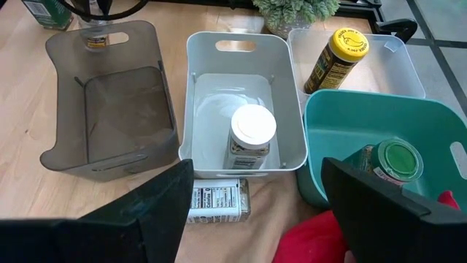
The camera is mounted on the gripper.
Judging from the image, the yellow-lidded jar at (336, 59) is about 11.3 cm long.
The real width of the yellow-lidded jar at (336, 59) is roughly 4.6 cm.
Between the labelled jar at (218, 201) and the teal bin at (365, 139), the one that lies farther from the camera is the teal bin.
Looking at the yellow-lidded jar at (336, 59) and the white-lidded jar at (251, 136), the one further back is the yellow-lidded jar.
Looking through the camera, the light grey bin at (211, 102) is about 37.2 cm away.
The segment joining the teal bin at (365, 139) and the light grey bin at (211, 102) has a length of 24.3 cm.
